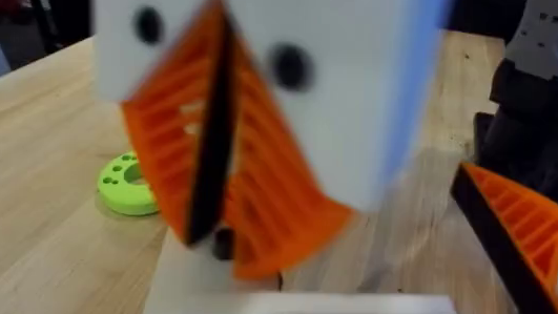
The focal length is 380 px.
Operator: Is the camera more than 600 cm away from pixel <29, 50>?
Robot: no
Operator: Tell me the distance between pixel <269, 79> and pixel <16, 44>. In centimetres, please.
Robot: about 299.7 cm
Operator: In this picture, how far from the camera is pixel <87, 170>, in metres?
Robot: about 0.428 m
